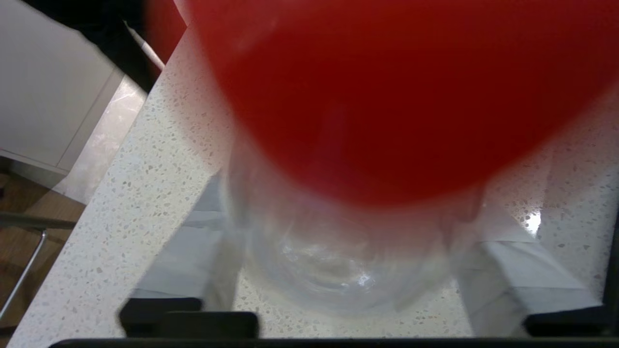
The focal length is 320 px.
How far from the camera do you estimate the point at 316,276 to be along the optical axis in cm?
22.1

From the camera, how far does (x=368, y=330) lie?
0.21 metres

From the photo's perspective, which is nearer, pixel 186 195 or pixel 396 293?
pixel 396 293

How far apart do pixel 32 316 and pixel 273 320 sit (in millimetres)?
191

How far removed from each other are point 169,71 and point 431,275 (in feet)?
0.92

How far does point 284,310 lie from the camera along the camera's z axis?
0.22m

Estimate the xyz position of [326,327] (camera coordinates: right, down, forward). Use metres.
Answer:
(0.010, 0.099, 0.212)

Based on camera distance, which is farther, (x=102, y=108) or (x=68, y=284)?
(x=102, y=108)

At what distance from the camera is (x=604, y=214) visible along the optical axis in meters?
0.21

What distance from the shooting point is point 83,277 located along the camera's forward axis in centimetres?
24.6

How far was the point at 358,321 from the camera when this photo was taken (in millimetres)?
210

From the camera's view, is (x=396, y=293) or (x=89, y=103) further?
(x=89, y=103)

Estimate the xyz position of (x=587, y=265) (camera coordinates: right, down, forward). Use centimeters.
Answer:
(17.7, 5.4, 20.1)

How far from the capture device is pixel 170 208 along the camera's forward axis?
0.828 feet

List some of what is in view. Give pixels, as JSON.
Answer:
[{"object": "red cap", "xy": [396, 87]}]

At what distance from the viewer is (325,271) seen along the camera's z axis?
0.22m

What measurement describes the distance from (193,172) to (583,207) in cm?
28.5

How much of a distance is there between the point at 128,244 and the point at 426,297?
8.91 inches
